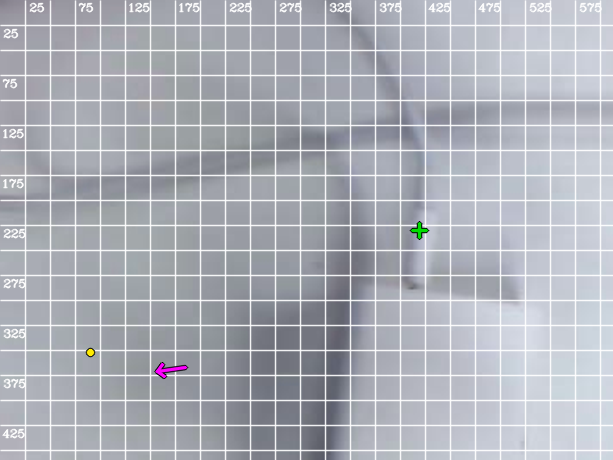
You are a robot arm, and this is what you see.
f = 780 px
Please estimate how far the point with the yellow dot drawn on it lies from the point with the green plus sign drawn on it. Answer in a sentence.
Straight-line distance, the point with the yellow dot drawn on it to the point with the green plus sign drawn on it: 3.6 inches.

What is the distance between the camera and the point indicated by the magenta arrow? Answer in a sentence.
The point indicated by the magenta arrow is at a depth of 8.1 inches.

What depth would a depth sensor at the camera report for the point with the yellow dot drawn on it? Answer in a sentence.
The point with the yellow dot drawn on it lies at roughly 8.2 inches from the camera.

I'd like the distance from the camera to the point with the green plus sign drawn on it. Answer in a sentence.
The depth of the point with the green plus sign drawn on it is 7.9 inches.

